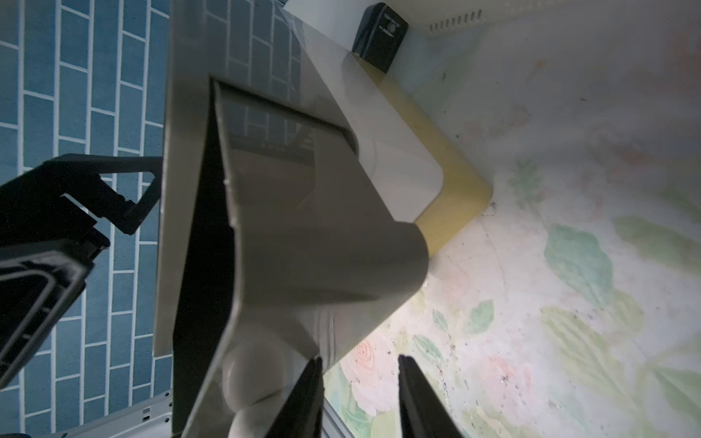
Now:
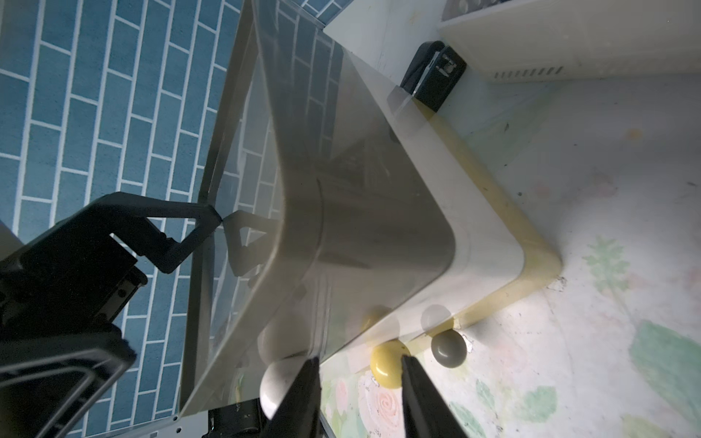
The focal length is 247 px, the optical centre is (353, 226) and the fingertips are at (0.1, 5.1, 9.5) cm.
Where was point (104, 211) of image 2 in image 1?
[55, 168]
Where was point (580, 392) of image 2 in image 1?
[510, 298]
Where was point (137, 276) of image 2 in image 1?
[99, 238]
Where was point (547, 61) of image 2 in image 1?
[467, 6]
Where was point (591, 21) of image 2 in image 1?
out of view
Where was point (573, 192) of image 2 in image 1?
[497, 125]
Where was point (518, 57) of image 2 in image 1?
[443, 4]
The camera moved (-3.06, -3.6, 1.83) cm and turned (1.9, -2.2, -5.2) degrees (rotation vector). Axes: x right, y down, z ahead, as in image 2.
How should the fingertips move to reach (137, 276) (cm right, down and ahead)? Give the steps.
In image 1: (99, 238)
Lens distortion: small
Corrected for the turn = (99, 238) rotated by (-1.9, 2.2, 5.2) degrees = (117, 224)
Shift in y = 224 - 276 = -52 px
Pixels from centre = 224 - 226 = -2 px
Depth = (focal length × move down - pixels from centre × move ahead) / shift = (247 × (-3.6) - (-2) × 1.83) / (-52) = (-889.2 - (-3.66)) / (-52) = -885.54 / (-52) = 17.0 cm
Right of the camera ≈ -15.0 cm
Down from the camera ≈ 3.2 cm
From the fingertips = (right, down, depth) - fingertips = (-15.0, 3.2, 17.0) - (0.1, 5.1, 9.5) = (-15.1, -1.9, 7.5) cm
If I closed now, would that point be between the fingertips? no
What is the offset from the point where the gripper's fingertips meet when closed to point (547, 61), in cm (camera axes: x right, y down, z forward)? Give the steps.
In image 1: (467, 6)
Lens distortion: small
Corrected for the turn = (467, 6) rotated by (-1.9, 2.2, 5.2) degrees = (494, 28)
Shift in x = 494 - 547 = -53 px
Pixels from centre = 494 - 353 = 141 px
Depth = (focal length × move right - pixels from centre × move ahead) / shift = (247 × (-3.06) - 141 × 1.83) / (-53) = (-755.82 - 258.03) / (-53) = -1013.85 / (-53) = 19.1 cm
Right of the camera ≈ 15.0 cm
Down from the camera ≈ -12.0 cm
From the fingertips = (right, down, depth) - fingertips = (15.0, -12.0, 19.1) - (0.1, 5.1, 9.5) = (14.9, -17.1, 9.6) cm
If I closed now, would that point be between the fingertips? no
